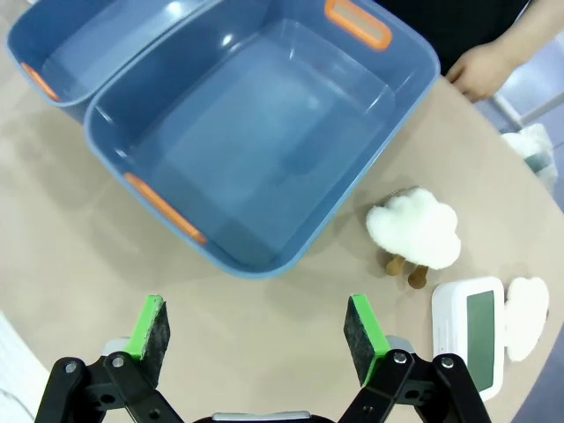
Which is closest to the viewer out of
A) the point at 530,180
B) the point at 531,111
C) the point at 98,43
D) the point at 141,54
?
the point at 141,54

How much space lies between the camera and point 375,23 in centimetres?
27.2

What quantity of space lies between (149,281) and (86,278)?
0.071 meters

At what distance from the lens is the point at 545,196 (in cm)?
35.0

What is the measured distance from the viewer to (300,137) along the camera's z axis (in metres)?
0.313

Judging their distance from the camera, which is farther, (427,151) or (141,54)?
(427,151)

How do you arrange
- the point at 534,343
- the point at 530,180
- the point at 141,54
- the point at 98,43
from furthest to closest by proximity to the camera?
the point at 530,180 → the point at 98,43 → the point at 534,343 → the point at 141,54

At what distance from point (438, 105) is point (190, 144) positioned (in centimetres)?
30.0

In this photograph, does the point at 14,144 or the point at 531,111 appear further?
the point at 531,111

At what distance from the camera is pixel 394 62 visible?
0.297m

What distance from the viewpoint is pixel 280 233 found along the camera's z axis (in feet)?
0.962

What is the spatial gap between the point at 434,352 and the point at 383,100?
281 millimetres

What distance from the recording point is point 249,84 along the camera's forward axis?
0.318 metres

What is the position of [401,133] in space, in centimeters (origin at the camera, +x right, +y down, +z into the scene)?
(13.5, -9.6, 33.7)

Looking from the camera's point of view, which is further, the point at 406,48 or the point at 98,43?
the point at 98,43

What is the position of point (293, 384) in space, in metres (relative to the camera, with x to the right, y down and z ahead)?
(0.011, 0.161, 0.279)

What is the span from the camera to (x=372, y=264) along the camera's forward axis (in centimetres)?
30.7

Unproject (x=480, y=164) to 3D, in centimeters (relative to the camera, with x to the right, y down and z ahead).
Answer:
(24.9, -6.7, 34.3)

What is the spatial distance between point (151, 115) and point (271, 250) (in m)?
0.179

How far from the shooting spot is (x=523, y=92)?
4.802 feet

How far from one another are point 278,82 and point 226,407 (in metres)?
0.338

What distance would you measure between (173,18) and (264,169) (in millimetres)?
241

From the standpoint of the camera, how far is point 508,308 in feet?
0.943
